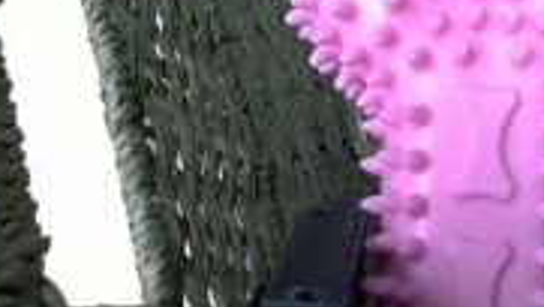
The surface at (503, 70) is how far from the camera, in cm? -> Roughly 7.2 centimeters.
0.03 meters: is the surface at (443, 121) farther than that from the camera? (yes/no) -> Yes.
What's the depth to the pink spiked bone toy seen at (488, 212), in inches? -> Roughly 2.8 inches.
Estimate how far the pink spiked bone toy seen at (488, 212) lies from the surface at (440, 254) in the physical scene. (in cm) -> Roughly 0.7 centimeters.
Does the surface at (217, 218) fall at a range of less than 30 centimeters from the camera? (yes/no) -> Yes.
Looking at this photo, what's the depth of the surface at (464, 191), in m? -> Roughly 0.071 meters.
